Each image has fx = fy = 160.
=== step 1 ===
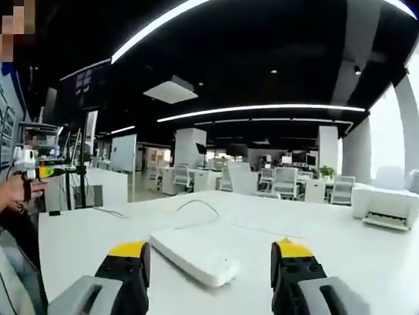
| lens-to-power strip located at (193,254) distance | 0.26 metres |
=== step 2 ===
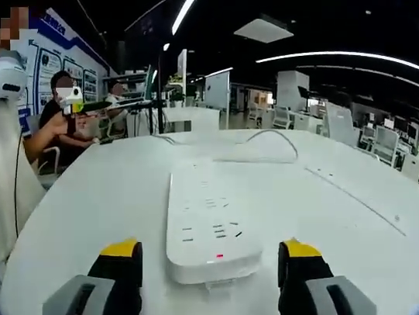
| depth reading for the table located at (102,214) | 0.17 metres |
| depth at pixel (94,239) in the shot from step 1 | 0.30 metres |
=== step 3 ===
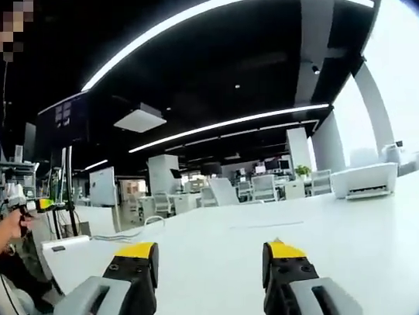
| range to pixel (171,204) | 3.88 metres |
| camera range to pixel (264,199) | 2.98 metres |
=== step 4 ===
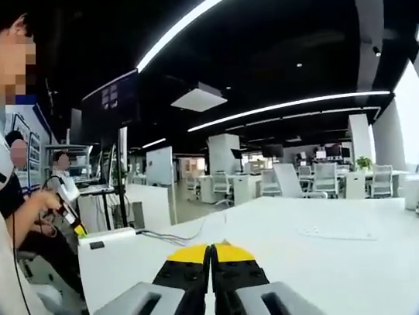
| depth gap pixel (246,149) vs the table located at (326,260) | 5.08 metres |
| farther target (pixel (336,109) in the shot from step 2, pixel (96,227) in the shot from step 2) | Pixel (336,109) in the shot from step 2 |
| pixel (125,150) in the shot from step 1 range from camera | 2.46 metres |
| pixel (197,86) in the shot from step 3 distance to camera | 3.01 metres |
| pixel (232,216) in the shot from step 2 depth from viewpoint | 0.13 metres |
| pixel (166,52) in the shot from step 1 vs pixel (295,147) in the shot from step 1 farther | Pixel (295,147) in the shot from step 1 |
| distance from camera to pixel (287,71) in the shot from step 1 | 2.60 metres |
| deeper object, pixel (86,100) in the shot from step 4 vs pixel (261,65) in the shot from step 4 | Pixel (261,65) in the shot from step 4 |
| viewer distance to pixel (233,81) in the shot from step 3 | 2.97 metres |
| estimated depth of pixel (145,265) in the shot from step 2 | 0.11 metres |
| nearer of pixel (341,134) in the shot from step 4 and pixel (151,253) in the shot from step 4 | Pixel (151,253) in the shot from step 4 |
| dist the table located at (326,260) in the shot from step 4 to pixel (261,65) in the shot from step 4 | 3.16 metres |
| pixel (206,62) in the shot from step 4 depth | 2.56 metres |
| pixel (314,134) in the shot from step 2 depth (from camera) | 0.83 metres |
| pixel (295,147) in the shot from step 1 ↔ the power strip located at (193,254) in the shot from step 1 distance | 5.33 metres |
